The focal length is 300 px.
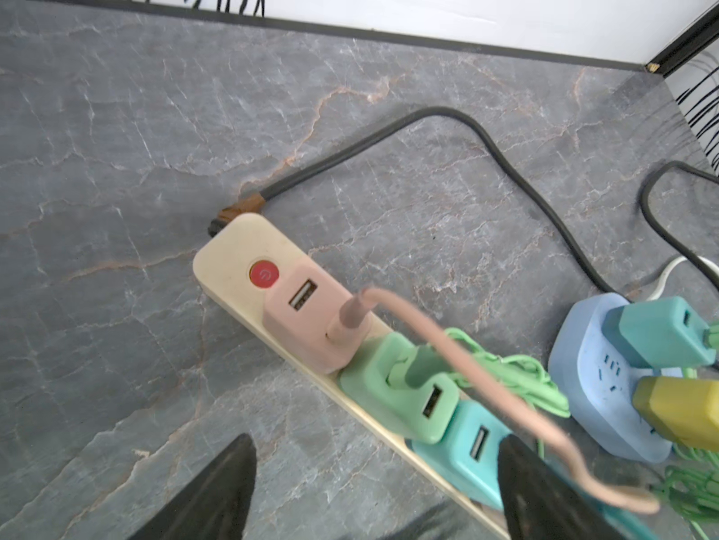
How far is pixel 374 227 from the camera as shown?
0.740 ft

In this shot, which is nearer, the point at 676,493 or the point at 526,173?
the point at 676,493

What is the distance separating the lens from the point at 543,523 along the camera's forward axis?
0.067 m

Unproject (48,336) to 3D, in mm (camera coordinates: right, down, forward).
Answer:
(-152, 31, 157)

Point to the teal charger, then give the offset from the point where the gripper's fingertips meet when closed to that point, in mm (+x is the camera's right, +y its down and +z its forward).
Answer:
(459, 457), offset (33, 17, 19)

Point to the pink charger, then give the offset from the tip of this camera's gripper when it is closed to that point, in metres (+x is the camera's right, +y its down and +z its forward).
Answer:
(309, 317), offset (-0.025, -0.034, 0.021)

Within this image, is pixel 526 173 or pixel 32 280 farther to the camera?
pixel 526 173

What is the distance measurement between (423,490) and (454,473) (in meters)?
0.080

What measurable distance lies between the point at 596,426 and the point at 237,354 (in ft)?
0.826

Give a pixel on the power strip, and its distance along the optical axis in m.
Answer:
(230,252), 0.164 m

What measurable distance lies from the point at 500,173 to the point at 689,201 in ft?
0.986

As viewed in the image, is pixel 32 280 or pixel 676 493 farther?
pixel 676 493

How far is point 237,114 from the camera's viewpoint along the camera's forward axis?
8.72 inches

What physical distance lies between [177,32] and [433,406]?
0.287 metres

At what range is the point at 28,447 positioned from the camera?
0.144 metres

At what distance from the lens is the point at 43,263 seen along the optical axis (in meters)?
0.166

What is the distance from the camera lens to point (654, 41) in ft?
1.420

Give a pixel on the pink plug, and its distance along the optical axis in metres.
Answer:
[349, 317], 0.108 metres

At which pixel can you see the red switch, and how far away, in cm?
[263,274], 16.5 cm

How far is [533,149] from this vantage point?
0.997 ft

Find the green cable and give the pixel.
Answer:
(501,375)

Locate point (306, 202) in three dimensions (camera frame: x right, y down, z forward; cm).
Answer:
(-3.7, -4.4, 21.6)

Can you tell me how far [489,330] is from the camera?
0.226m
